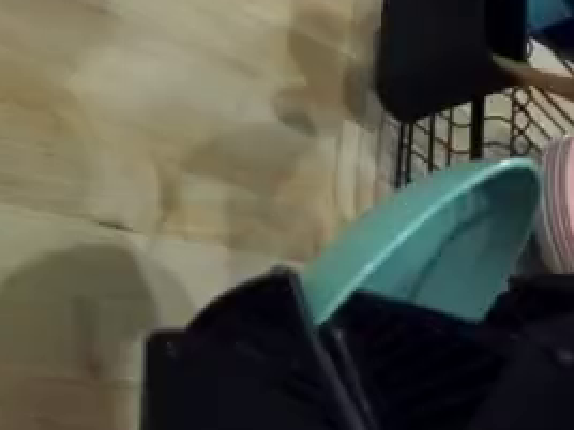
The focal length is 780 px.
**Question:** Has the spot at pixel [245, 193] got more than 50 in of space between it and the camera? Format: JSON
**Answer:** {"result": false}

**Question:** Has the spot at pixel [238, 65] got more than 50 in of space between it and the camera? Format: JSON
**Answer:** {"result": false}

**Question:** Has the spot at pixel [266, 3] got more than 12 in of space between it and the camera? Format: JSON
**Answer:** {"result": true}

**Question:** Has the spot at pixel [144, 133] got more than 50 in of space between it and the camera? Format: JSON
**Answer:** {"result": false}

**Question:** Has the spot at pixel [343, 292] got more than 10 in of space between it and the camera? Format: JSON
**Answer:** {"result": false}

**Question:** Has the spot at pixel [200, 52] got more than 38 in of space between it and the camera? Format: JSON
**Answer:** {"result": false}

